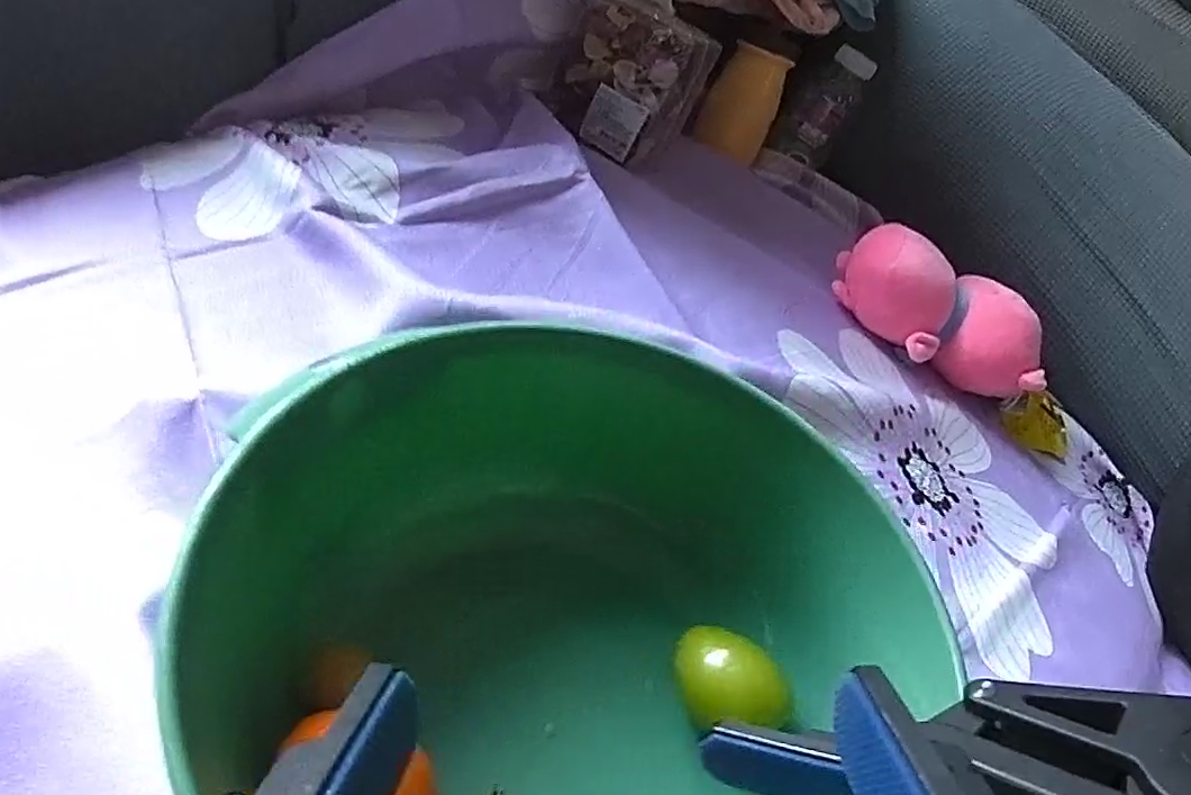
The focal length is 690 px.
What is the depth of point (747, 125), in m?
0.57
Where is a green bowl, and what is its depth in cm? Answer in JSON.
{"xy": [520, 439], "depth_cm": 22.2}
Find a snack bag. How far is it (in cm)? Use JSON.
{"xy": [633, 68], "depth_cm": 43.1}
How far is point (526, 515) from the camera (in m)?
0.24
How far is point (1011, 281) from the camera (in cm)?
54.6
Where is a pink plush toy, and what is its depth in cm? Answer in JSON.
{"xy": [947, 315], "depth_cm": 45.4}
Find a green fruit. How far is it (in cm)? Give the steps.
Pixel: (730, 677)
Opposite edges: (674, 677), (784, 676)
Apparent size = sqrt((784 - 674)**2 + (677 - 676)**2) = 110 px
Real size ~ 3.5 cm
Depth = focal length * real size / apparent size = 690 * 3.5 / 110 = 22.0 cm
